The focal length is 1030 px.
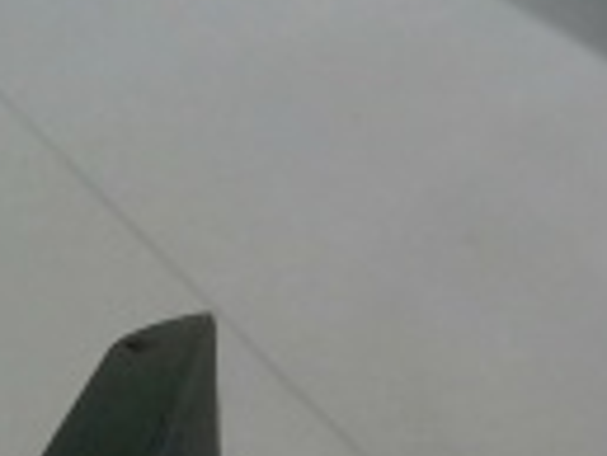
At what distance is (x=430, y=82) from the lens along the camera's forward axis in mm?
262

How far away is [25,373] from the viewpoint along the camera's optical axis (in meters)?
0.223

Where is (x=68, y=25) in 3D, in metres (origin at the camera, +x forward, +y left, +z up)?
(0.293, 0.065, 0.055)

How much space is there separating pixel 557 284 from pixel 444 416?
4.0 centimetres

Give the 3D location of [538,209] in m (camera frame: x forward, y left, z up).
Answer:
(0.233, -0.054, 0.004)

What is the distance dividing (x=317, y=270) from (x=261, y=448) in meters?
0.045

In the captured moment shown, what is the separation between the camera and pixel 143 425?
0.081 metres

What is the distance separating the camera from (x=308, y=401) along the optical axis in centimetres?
21.0

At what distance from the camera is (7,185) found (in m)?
0.258

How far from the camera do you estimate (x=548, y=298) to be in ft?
0.715

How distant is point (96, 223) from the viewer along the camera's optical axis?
0.809 feet

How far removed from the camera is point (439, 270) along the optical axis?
22.6 centimetres

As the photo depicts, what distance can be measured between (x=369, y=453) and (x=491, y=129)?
0.296ft

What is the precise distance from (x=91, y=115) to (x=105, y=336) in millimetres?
68

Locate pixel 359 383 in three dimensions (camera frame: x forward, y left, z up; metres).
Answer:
(0.211, -0.012, -0.033)

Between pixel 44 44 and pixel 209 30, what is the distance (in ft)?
0.150

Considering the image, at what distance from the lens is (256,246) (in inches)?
9.32
